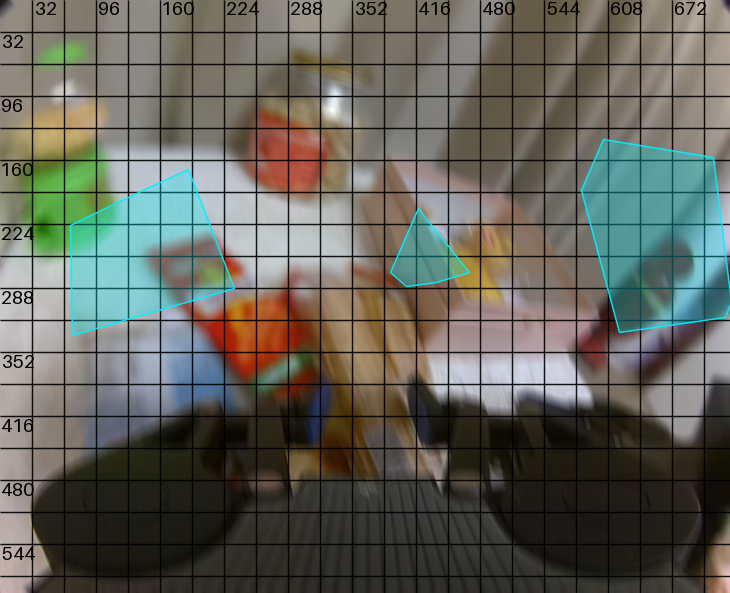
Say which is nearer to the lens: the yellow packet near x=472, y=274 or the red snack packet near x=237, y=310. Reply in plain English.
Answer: Going with the red snack packet.
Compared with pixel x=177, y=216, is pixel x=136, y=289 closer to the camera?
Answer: Yes.
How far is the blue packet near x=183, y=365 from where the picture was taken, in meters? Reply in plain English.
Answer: Roughly 0.160 meters from the viewpoint.
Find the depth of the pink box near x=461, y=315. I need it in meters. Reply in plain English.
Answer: I'd estimate 0.220 meters.
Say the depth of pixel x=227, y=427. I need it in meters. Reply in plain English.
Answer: 0.086 meters, roughly.
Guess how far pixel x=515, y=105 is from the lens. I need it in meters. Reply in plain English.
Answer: About 0.386 meters from the camera.
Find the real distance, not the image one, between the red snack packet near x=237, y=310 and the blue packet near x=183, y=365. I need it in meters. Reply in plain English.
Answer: About 0.048 meters.
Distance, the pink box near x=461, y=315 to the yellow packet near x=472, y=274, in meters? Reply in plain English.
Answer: 0.106 meters or so.
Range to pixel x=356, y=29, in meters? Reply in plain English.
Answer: Around 0.297 meters.
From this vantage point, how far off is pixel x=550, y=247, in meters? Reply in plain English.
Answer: Pixel x=550, y=247 sits about 0.352 meters away.
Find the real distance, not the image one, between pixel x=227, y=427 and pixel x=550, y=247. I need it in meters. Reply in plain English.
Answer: Just about 0.380 meters.
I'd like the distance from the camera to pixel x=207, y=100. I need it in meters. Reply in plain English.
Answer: The camera is 0.297 meters from pixel x=207, y=100.
